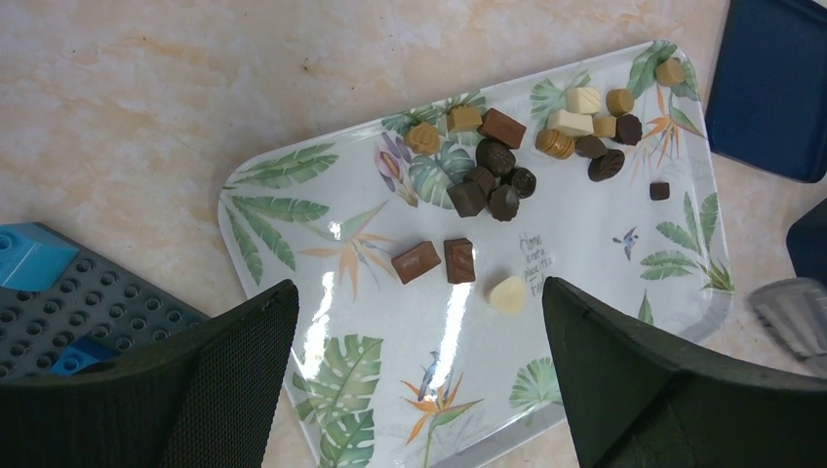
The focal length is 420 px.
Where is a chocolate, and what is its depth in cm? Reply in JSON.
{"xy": [417, 260], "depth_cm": 32.8}
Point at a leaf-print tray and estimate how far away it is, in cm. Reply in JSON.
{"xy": [423, 389], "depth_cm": 35.9}
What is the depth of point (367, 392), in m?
0.345
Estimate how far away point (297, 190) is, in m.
0.316
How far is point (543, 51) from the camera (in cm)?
37.3
